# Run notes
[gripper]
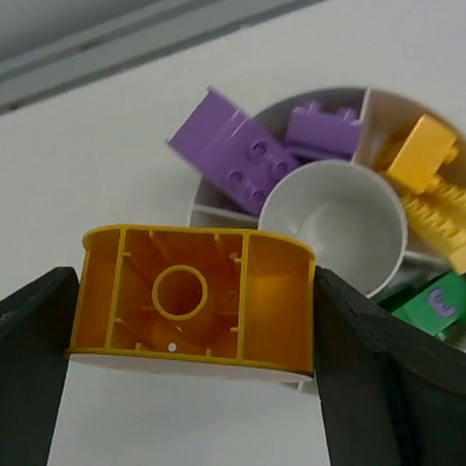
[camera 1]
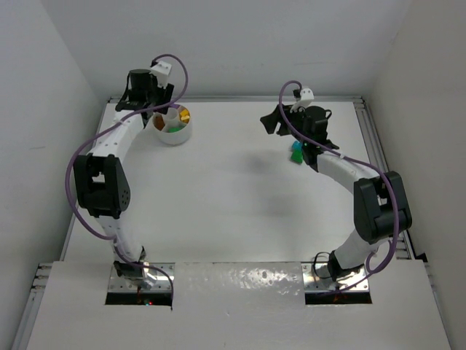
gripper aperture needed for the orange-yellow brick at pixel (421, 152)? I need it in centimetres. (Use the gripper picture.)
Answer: 1.9 cm
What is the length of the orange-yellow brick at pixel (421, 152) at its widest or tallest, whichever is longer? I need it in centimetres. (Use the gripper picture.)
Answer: 3.3 cm
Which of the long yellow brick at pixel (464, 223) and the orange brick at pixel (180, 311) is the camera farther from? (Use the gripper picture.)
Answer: the long yellow brick
